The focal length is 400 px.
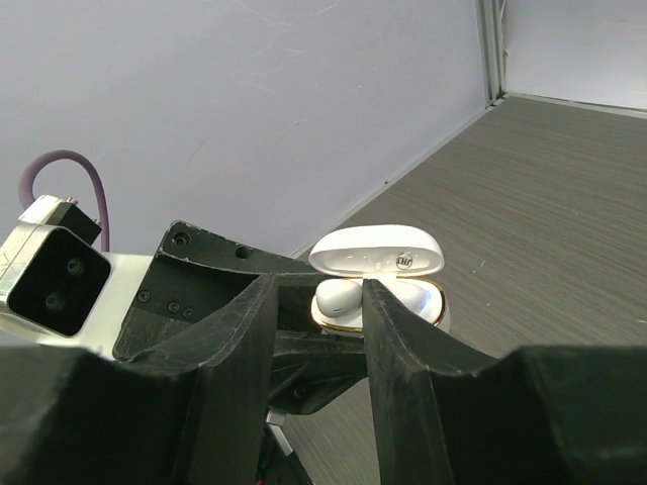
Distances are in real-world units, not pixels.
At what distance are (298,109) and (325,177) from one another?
13.3 centimetres

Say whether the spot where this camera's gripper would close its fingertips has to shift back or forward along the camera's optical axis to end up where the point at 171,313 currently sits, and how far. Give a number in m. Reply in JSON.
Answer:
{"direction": "forward", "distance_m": 0.046}

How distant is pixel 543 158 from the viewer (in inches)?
24.67

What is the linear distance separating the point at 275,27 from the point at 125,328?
515mm

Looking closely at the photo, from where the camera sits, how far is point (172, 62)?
0.515 metres

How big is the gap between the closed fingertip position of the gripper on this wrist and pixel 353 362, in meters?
0.039

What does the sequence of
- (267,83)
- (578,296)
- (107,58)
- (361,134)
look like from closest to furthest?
(578,296)
(107,58)
(267,83)
(361,134)

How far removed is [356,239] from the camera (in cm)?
15.4

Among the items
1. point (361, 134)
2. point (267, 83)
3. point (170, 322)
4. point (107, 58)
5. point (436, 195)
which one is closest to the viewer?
point (170, 322)

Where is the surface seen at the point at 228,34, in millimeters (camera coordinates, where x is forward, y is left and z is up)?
(536, 131, 282)

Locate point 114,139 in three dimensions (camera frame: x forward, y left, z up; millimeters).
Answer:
(521, 279, 135)

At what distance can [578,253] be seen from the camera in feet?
1.596

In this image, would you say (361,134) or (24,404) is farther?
(361,134)

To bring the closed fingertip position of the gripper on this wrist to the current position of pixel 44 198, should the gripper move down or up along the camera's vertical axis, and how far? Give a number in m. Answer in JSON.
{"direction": "up", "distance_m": 0.040}

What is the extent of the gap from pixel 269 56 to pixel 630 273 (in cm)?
54.3

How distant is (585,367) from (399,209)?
25.27 inches

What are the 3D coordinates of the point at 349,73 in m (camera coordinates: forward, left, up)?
(0.652, -0.040, 0.279)

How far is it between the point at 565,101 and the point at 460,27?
0.235m

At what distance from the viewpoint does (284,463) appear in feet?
1.412

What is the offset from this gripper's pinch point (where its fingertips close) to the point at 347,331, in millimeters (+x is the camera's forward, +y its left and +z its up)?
(9, -12, -18)

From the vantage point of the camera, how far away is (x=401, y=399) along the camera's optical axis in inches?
2.88

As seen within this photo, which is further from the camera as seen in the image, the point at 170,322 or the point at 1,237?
the point at 1,237

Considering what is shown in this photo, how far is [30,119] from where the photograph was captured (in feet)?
1.530

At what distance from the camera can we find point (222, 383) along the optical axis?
0.244 feet

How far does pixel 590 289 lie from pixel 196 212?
545 mm

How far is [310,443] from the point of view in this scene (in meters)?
0.443

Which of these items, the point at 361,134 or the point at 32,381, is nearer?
the point at 32,381
